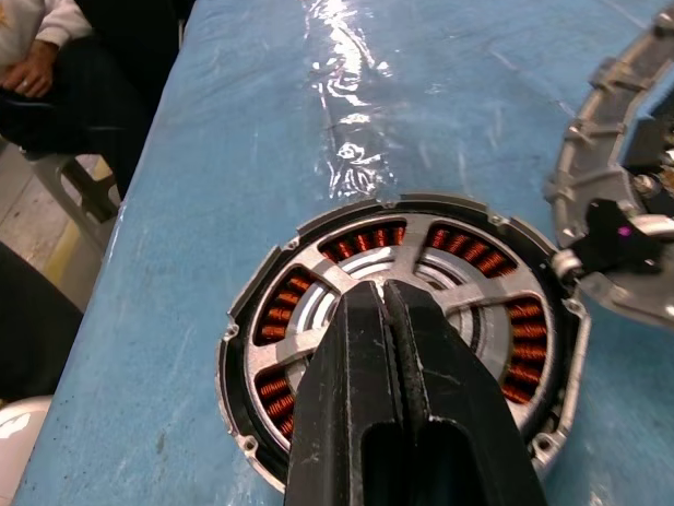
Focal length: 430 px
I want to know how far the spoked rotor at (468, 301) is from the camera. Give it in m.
0.113m
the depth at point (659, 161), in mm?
103mm
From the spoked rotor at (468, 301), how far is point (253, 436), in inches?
2.5in
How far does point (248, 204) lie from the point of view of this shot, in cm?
22.6cm
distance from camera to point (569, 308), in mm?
104mm
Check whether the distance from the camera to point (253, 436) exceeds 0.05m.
yes
